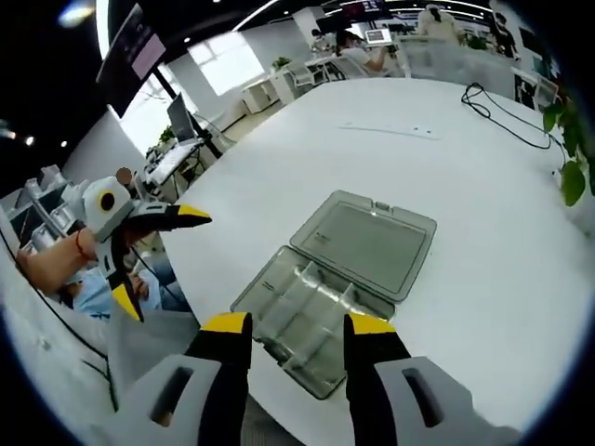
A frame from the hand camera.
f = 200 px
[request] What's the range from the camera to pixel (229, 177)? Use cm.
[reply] About 56.0 centimetres.
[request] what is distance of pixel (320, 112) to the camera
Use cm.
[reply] 62.0 centimetres.
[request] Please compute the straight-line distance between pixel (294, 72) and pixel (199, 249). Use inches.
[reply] It comes to 143.0 inches.
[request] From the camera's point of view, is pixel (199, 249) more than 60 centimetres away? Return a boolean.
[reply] false
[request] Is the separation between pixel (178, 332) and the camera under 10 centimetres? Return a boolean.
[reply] false
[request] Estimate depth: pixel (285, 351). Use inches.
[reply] Somewhere near 8.0 inches.
